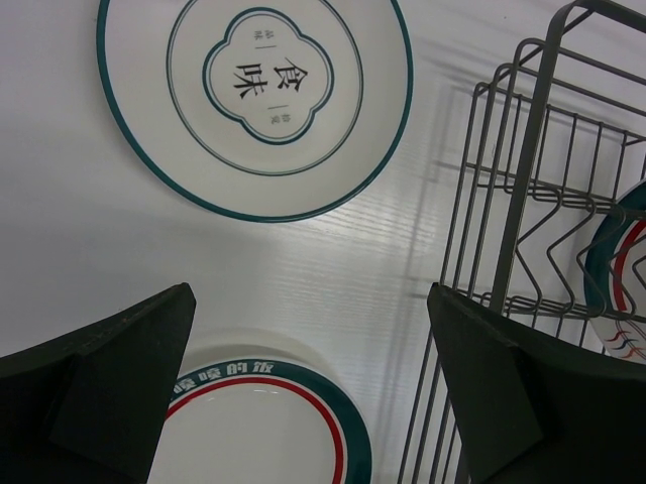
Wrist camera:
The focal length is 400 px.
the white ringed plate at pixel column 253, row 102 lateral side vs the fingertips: left
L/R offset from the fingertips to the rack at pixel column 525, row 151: right: 11.7 cm
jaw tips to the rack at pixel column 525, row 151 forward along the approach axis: 9.5 cm
